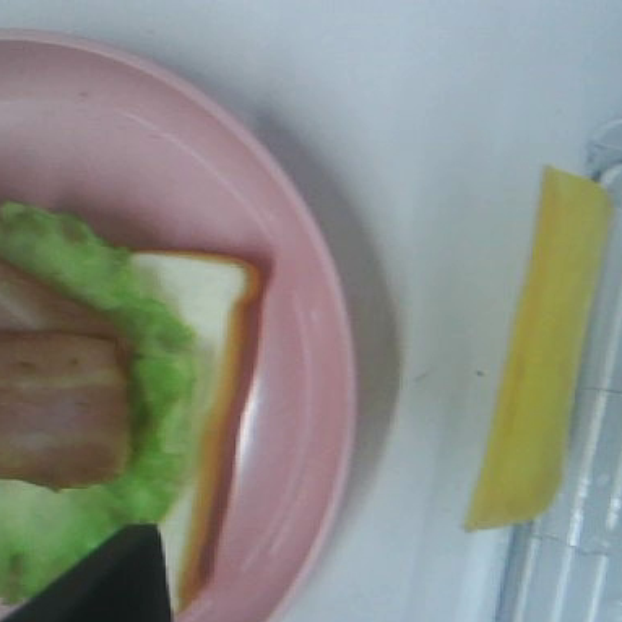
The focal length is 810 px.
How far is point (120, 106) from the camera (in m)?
0.243
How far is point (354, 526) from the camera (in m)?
0.267
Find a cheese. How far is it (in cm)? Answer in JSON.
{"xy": [544, 369], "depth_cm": 19.2}
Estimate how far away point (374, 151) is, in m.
0.258
